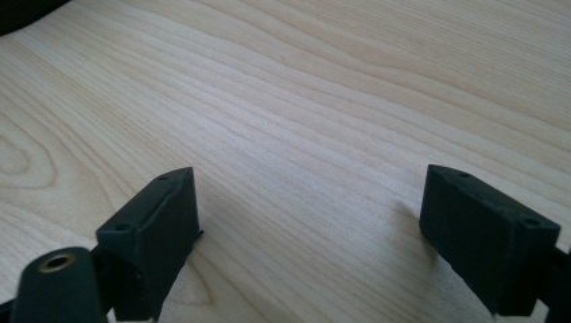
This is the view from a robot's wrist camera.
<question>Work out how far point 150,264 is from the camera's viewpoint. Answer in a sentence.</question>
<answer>Along the camera's viewing axis, point 150,264 is 6.2 centimetres out.</answer>
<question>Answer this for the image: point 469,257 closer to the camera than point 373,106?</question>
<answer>yes</answer>
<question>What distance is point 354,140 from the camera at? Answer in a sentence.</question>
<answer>Relative to the camera, point 354,140 sits at a depth of 12.1 centimetres.</answer>
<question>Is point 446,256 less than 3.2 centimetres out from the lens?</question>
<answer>no</answer>
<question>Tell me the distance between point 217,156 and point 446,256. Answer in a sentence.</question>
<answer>Point 446,256 lies at a distance from point 217,156 of about 8.5 centimetres.</answer>
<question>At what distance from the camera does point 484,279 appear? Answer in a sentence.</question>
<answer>Relative to the camera, point 484,279 sits at a depth of 6.6 centimetres.</answer>
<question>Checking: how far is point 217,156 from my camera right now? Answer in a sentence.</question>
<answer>The estimated depth of point 217,156 from the camera is 11.7 centimetres.</answer>
